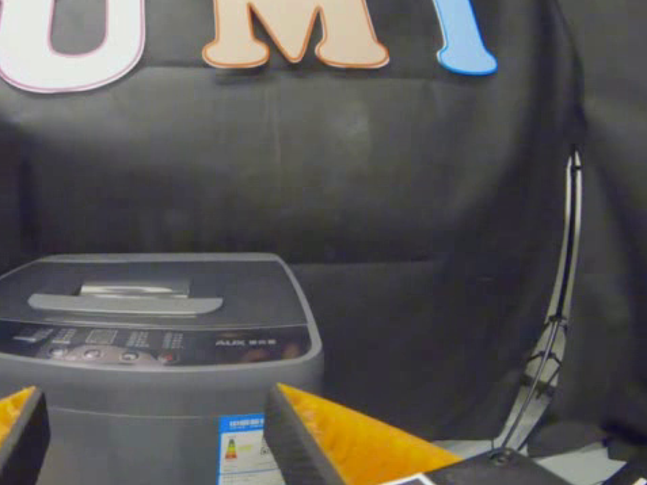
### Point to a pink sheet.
no pink sheet in view

### From the camera's point of view, is the boxy grey washing machine at (122, 416) more than 0.5 metres away?
no

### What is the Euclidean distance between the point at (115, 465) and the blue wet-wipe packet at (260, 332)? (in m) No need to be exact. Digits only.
no blue wet-wipe packet in view

